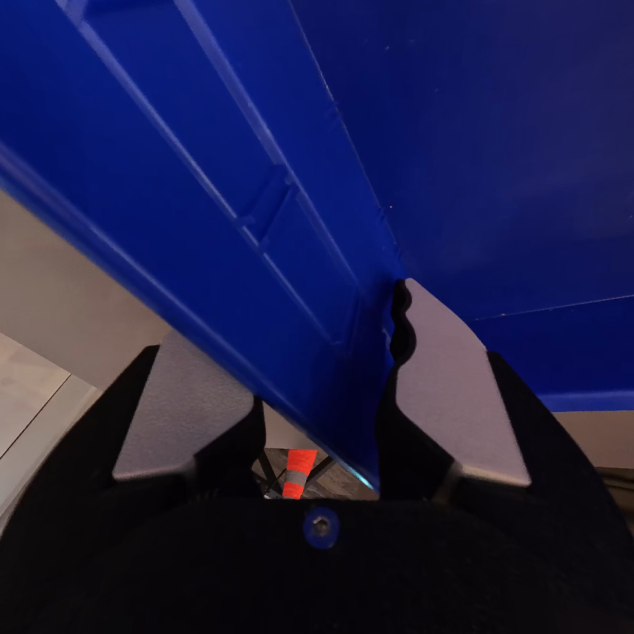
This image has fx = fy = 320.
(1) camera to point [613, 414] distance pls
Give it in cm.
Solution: 22 cm
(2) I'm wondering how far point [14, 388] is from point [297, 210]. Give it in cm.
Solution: 269 cm
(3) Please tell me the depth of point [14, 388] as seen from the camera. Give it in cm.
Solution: 201 cm
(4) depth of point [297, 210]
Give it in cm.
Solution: 9 cm
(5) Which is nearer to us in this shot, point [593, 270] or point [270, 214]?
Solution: point [270, 214]
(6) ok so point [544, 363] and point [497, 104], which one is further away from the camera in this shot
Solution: point [544, 363]
